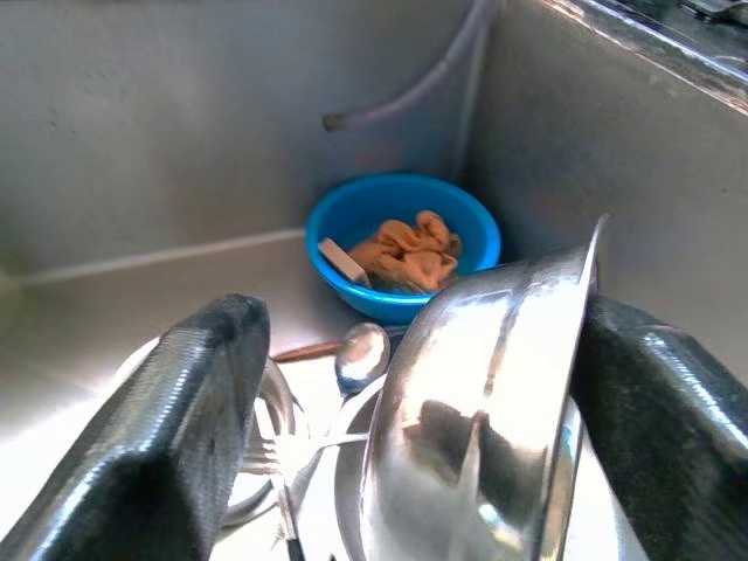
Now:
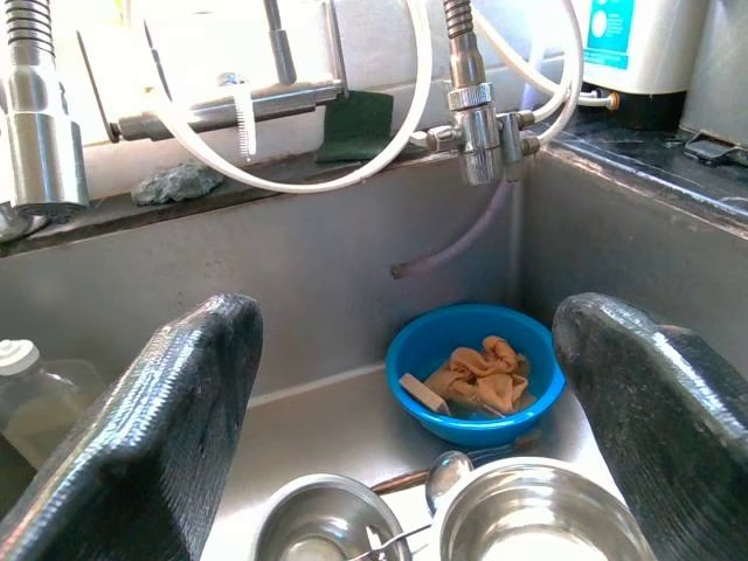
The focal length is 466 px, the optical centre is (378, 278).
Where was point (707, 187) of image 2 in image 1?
[701, 43]
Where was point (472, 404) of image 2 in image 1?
[396, 280]
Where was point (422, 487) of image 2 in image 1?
[332, 359]
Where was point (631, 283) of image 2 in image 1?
[587, 159]
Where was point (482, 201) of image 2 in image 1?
[439, 48]
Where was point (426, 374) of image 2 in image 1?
[350, 244]
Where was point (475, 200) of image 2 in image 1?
[432, 45]
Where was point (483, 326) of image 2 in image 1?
[419, 200]
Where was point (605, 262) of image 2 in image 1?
[564, 133]
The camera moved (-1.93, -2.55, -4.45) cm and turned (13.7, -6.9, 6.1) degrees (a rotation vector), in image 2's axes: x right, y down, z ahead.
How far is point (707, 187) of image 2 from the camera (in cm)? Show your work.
In image 1: (701, 43)
Lens distortion: small
Without the rotation = (701, 43) rotated by (-13.7, 6.9, -6.1) degrees = (732, 121)
Parallax in y = 121 - 187 = -66 px
Pixels from centre = 121 - 278 = -157 px
Depth = (focal length * move down - pixels from centre * move ahead) / parallax = (466 * (-2.55) - (-157) * (-4.45)) / (-66) = (-1188.3 - 698.65) / (-66) = -1886.95 / (-66) = 28.6 cm
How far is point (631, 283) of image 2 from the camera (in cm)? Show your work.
In image 1: (587, 159)
Lens distortion: small
Without the rotation = (587, 159) rotated by (-13.7, 6.9, -6.1) degrees = (640, 244)
Parallax in y = 244 - 283 = -39 px
Pixels from centre = 244 - 278 = -34 px
Depth = (focal length * move down - pixels from centre * move ahead) / parallax = (466 * (-2.55) - (-34) * (-4.45)) / (-39) = (-1188.3 - 151.3) / (-39) = -1339.6 / (-39) = 34.3 cm
